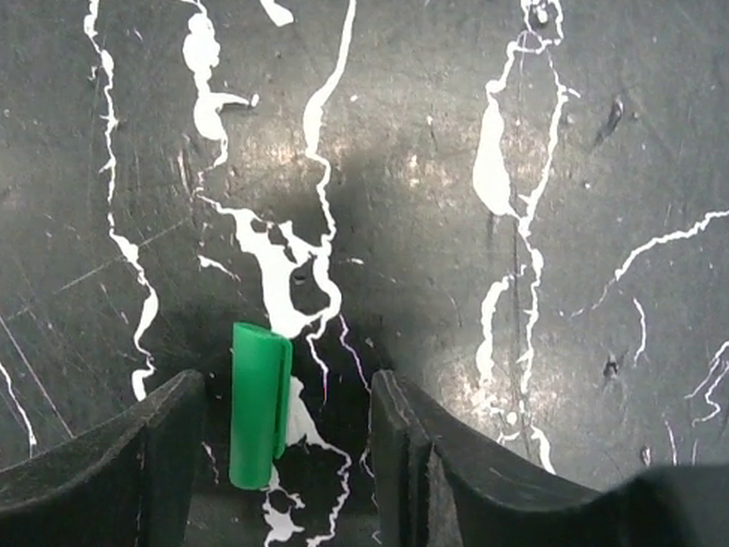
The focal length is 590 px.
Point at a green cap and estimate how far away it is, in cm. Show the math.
Location: (262, 351)
Endpoints: (258, 488), (262, 329)
Span in the image = √((262 - 258)² + (488 - 329)²) = 159 px
Real span ≈ 4.1 cm
Depth = focal length × real span / span in the image = 590 × 4.1 / 159 = 15.2 cm
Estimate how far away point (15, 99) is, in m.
0.143
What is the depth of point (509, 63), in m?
0.137
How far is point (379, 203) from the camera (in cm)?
14.4
